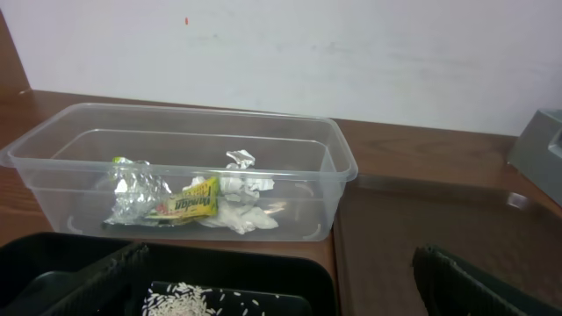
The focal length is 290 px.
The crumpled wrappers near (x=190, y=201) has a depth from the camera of 27.3 cm.
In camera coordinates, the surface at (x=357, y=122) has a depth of 61.6 cm.
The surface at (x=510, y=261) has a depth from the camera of 31.6 cm.
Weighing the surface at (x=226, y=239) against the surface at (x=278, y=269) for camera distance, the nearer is the surface at (x=278, y=269).
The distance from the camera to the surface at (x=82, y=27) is 54.8 cm.
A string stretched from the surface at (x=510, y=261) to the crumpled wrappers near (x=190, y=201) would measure 35.5 cm.
